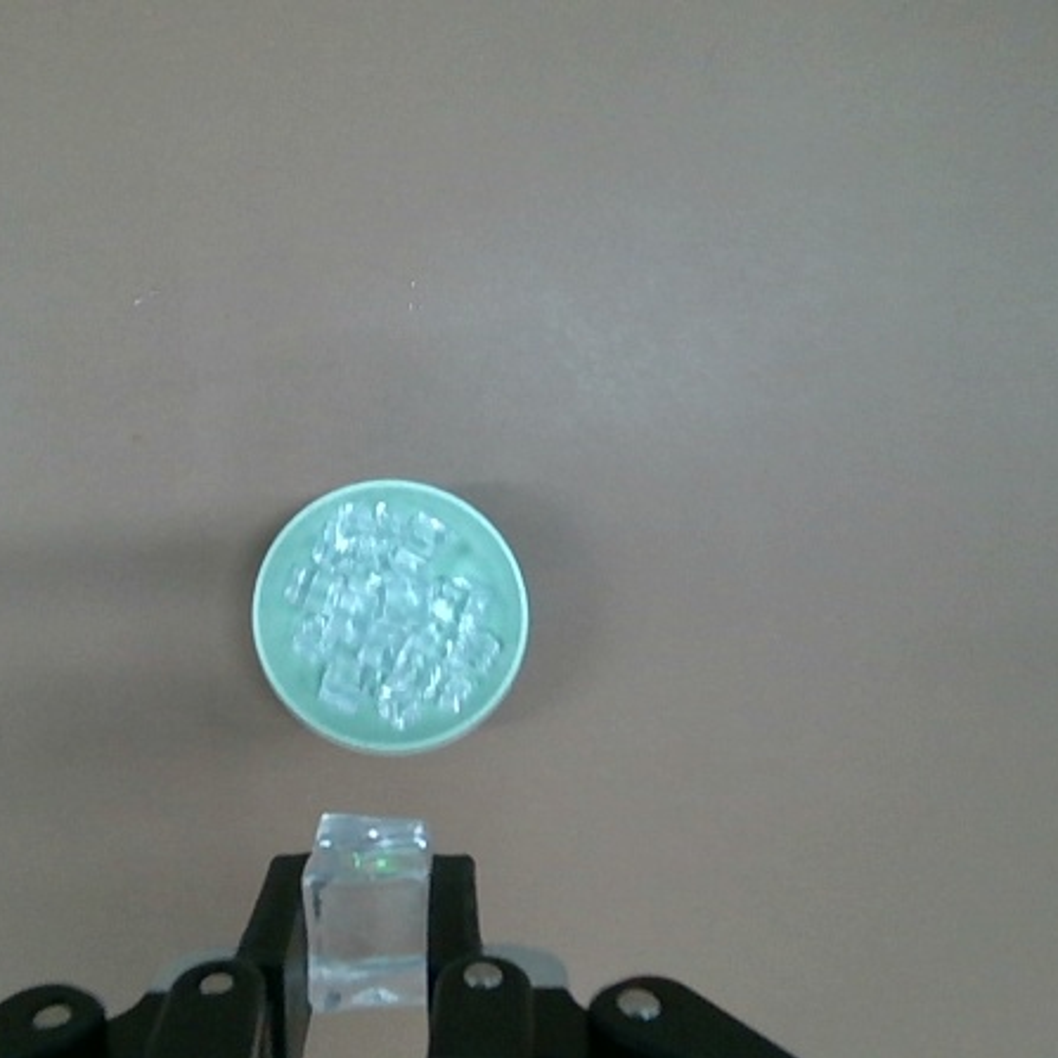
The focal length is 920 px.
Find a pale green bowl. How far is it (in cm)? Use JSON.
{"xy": [476, 555], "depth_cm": 47.6}
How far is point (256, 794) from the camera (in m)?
0.52
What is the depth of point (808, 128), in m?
0.46
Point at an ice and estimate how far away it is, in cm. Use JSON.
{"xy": [370, 862], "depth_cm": 14.8}
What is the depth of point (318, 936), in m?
0.14
